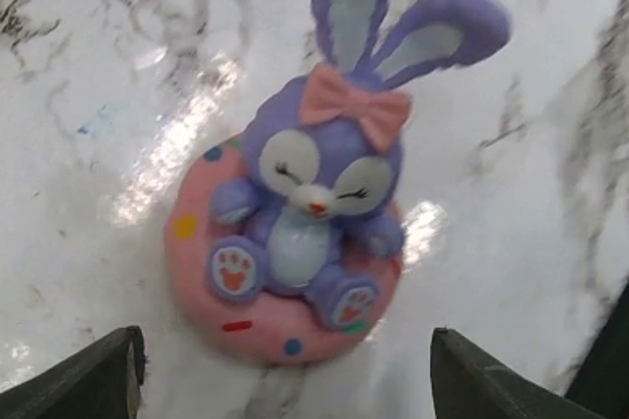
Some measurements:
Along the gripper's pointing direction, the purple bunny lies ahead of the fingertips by 23 mm.
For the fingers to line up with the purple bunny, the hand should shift 8 mm to the right.
